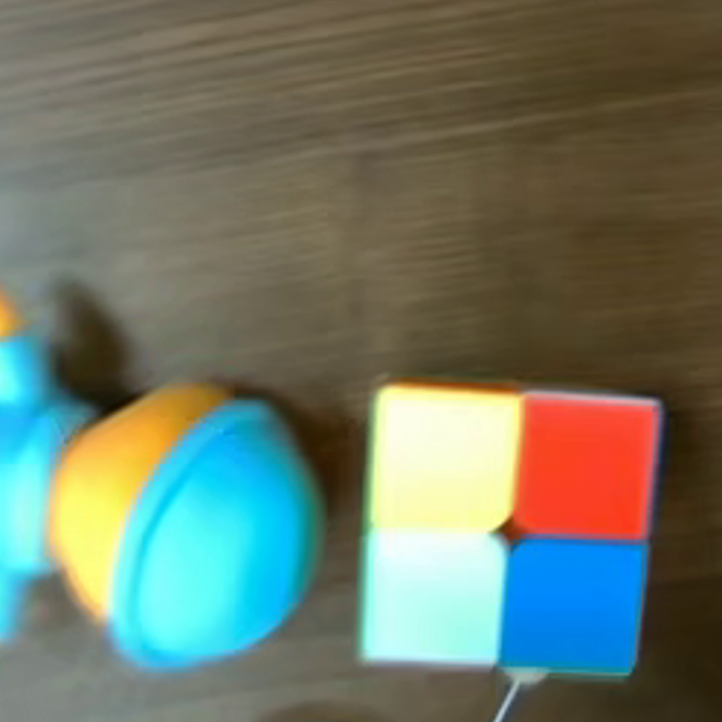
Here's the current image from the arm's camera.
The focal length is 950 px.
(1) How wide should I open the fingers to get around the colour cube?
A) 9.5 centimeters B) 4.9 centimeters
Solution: B
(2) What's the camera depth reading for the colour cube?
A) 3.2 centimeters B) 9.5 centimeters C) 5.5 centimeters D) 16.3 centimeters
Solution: D
